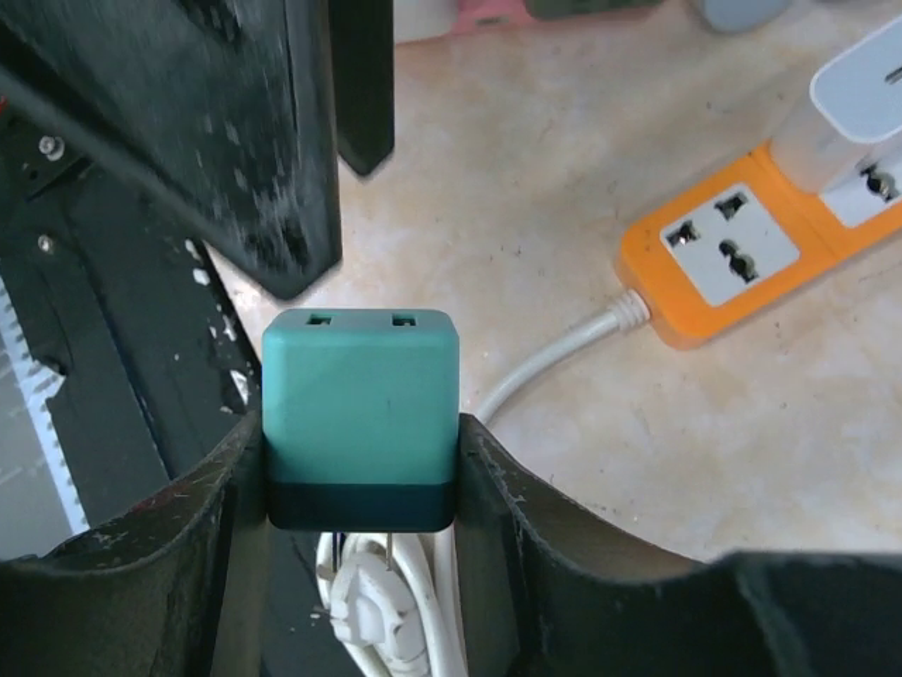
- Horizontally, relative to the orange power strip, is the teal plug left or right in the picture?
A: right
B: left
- B: left
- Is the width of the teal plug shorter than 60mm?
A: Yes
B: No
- A: Yes
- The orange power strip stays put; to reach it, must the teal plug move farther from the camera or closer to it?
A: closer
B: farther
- B: farther
